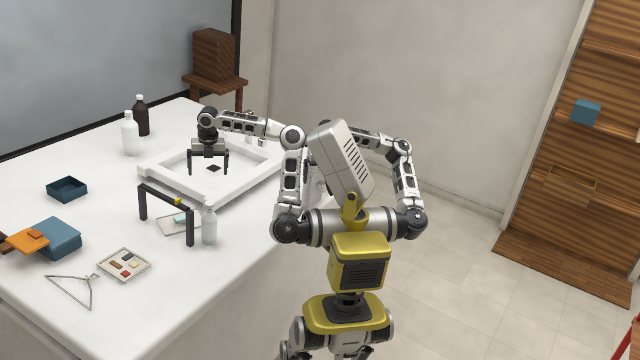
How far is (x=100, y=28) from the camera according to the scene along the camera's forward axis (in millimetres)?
2872

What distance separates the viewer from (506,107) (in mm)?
3598

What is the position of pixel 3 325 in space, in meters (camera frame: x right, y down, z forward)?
(-1.355, 0.623, 2.198)

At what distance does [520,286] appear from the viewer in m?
3.341

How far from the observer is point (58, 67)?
8.993ft

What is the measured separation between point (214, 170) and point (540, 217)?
247.6cm

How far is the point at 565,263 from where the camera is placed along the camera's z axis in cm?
357.9

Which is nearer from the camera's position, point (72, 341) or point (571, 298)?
point (72, 341)

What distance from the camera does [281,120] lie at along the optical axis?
473.5cm

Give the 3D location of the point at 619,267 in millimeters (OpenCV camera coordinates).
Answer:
(2058, 601, 3528)

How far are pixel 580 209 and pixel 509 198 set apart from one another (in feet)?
1.636

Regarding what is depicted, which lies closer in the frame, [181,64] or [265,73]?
[181,64]

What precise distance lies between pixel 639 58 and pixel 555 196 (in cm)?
107.5

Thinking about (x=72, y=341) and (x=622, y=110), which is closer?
(x=72, y=341)

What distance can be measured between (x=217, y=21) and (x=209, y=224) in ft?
7.255

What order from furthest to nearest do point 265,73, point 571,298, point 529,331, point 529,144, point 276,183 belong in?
point 265,73 → point 529,144 → point 571,298 → point 529,331 → point 276,183

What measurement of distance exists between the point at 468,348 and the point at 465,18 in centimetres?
214.9

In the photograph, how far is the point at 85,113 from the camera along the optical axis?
2995 mm

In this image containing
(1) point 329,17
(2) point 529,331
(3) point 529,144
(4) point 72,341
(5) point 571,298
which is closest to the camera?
(4) point 72,341

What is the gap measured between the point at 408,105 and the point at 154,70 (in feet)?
6.189

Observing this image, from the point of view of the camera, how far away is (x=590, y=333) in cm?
305.3

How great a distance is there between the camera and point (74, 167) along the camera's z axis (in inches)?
90.53

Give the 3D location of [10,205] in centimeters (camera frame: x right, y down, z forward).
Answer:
(-121.7, 10.0, 201.9)
